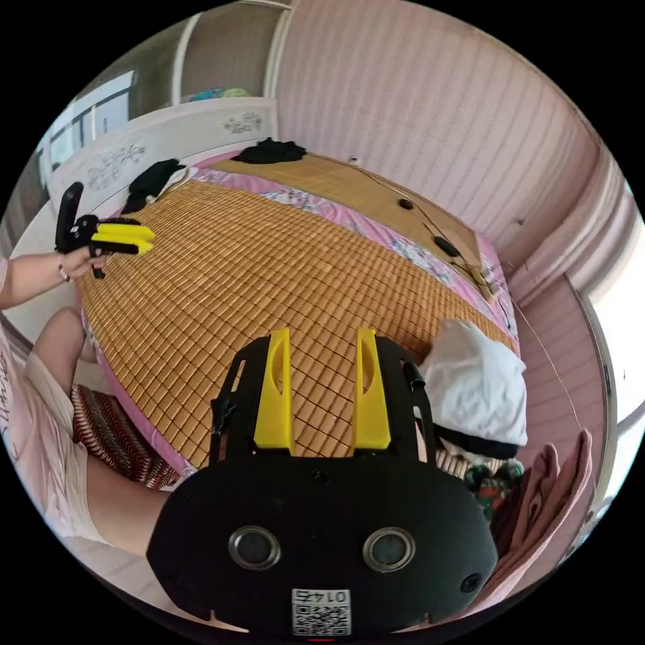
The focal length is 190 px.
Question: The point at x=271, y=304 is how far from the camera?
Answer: 18.6 inches

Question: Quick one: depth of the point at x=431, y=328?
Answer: 20.7 inches

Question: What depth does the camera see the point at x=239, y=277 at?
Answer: 19.7 inches

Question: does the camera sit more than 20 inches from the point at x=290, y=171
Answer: yes

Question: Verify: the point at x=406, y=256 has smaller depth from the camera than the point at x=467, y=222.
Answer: yes

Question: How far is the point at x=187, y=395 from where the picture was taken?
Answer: 12.7 inches

